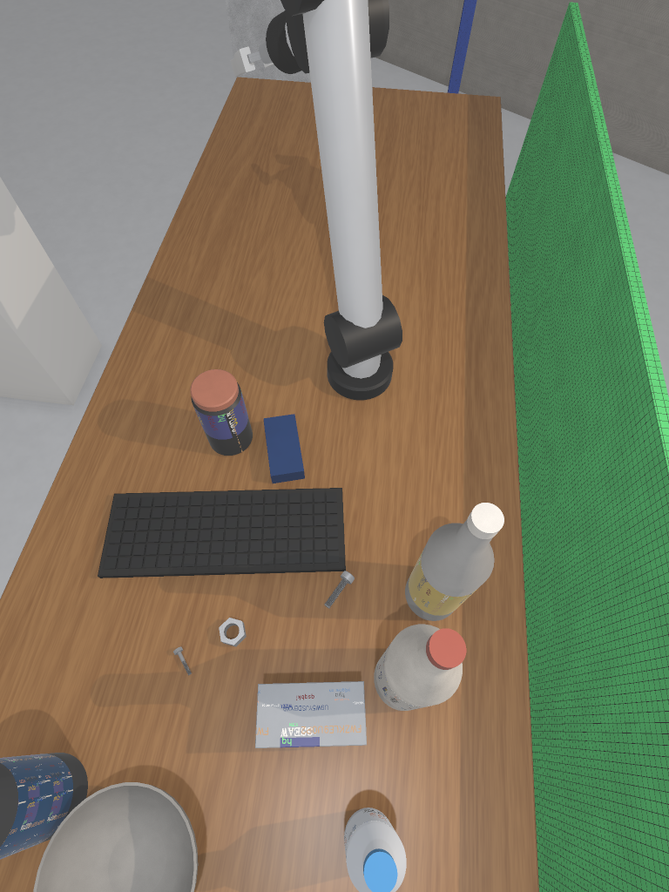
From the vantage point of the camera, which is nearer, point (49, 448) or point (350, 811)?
point (350, 811)

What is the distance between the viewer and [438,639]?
409 mm

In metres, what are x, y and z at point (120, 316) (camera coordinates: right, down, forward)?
(-0.879, -0.532, 2.060)

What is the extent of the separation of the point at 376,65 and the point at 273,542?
3420 millimetres

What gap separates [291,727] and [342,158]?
668mm

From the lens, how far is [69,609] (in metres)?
0.71

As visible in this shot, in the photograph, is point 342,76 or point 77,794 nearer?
point 342,76

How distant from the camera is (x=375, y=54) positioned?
63.0 centimetres

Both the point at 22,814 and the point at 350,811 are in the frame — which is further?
the point at 350,811

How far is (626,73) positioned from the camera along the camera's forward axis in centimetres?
237.8

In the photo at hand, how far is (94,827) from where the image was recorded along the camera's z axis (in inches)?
22.48

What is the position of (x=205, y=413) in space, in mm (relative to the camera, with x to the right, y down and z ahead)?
(-186, -47, 720)

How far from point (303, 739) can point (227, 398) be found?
440 millimetres

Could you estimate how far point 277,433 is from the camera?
0.82 m

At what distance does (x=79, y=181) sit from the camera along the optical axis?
8.200ft

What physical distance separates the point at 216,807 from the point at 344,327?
0.65 meters

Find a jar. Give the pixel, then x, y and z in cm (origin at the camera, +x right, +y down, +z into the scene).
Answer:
(221, 411), at (-16.2, -4.9, 72.0)

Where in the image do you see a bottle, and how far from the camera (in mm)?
(420, 667), 457 mm

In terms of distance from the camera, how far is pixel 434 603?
621 mm
